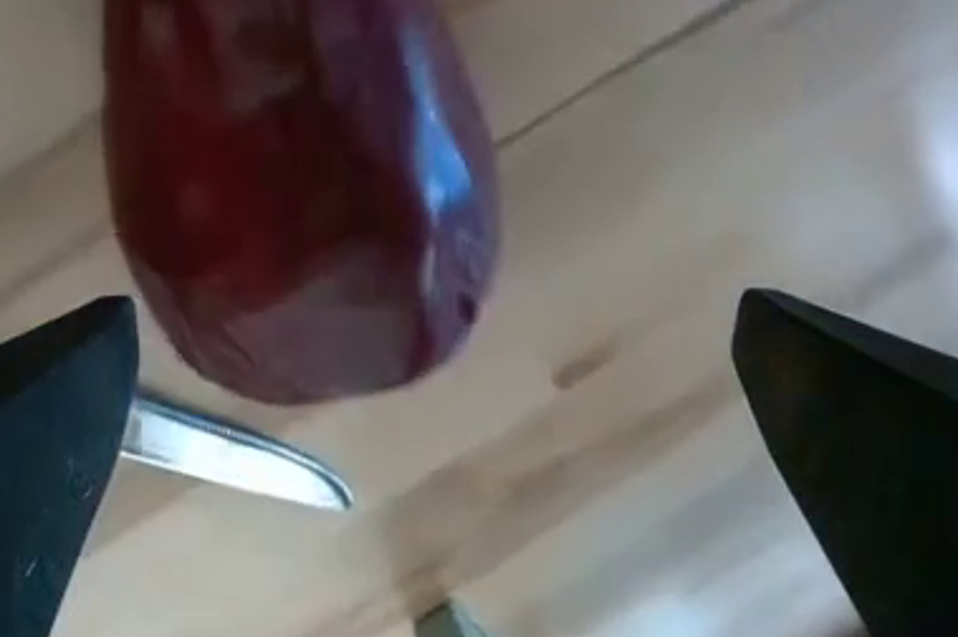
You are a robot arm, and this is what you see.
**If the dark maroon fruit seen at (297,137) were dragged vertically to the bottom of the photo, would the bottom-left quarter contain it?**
Yes

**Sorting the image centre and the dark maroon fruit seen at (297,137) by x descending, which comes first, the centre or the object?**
The centre

